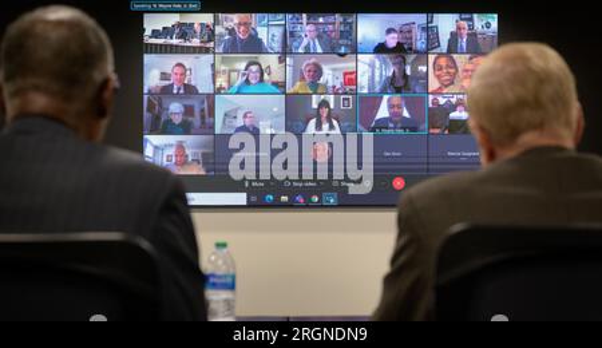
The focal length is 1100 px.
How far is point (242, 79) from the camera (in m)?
3.61
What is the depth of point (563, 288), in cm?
194.1
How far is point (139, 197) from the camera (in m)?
1.99
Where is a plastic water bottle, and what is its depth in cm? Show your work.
Location: (221, 284)
Opposite edges: (221, 242), (221, 320)
Apparent size = 320 - 242 = 78 px
True size ≈ 20.0 cm
Depth = focal length × true size / apparent size = 1100 × 20.0 / 78 = 282.1 cm
